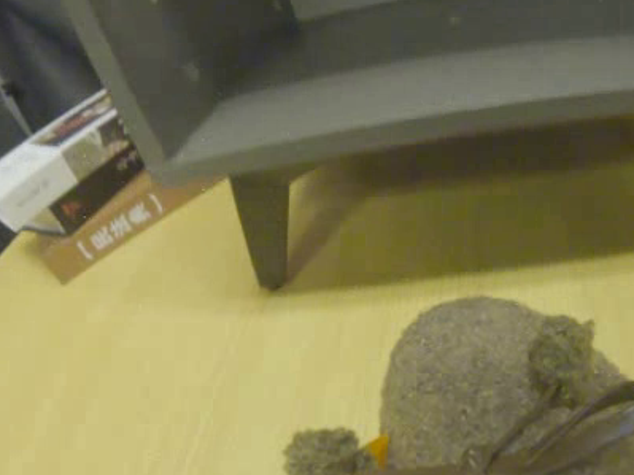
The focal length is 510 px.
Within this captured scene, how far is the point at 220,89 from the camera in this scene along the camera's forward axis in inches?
13.76

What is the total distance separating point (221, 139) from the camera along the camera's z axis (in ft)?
0.942

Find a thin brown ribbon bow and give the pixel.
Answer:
(485, 464)

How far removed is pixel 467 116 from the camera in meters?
0.231

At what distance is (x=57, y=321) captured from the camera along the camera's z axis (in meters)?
0.432

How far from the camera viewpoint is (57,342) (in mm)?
406

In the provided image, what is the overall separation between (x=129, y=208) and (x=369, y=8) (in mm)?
335

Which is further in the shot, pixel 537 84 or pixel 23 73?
pixel 23 73

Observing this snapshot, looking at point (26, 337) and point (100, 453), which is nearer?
point (100, 453)

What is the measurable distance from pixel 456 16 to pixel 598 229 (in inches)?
8.64

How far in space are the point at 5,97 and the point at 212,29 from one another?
683 mm

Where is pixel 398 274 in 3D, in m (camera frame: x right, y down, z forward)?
(0.056, 0.029, 0.351)

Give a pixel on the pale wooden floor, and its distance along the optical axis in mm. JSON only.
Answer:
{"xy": [88, 410], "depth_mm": 322}

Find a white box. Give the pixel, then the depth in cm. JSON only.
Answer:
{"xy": [48, 162], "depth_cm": 44.5}

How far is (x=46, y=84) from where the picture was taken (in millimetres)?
774

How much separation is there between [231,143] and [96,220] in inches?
11.34

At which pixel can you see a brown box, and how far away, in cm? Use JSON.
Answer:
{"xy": [123, 229], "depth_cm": 51.6}

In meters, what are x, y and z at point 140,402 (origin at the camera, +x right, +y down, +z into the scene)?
(-0.124, 0.126, 0.318)

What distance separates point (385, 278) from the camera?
0.352 metres

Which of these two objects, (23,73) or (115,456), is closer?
(115,456)

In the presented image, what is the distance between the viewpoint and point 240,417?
0.287 metres
